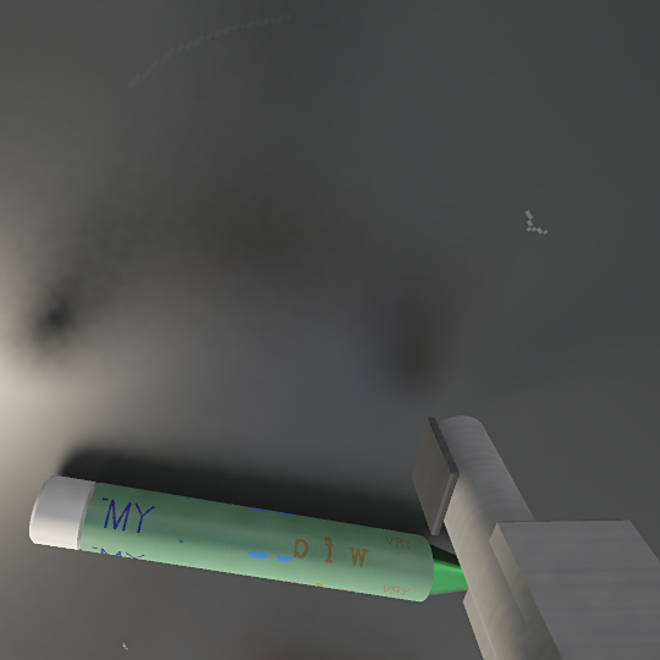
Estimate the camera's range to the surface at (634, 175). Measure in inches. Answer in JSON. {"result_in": 3.6}
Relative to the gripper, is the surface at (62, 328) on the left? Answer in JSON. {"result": true}
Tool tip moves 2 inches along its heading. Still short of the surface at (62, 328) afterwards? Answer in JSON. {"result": false}
